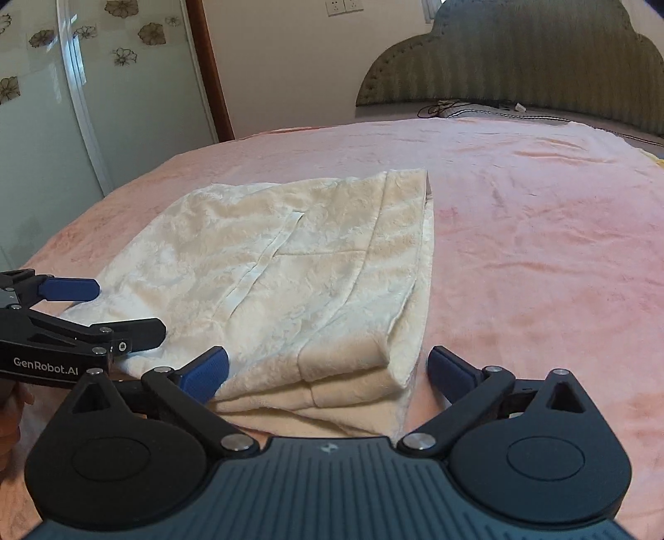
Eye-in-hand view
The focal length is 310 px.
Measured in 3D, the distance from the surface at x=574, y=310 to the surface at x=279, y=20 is 1645 mm.
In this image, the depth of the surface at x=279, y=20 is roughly 1084 mm.
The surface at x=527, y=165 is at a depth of 336 mm.
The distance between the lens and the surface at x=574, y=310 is 146 mm.
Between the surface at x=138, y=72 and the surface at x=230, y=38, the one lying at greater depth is the surface at x=230, y=38.
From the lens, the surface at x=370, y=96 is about 1217 mm away.
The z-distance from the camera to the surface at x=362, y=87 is 1203 mm.
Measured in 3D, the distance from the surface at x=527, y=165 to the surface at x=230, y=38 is 1608 mm.
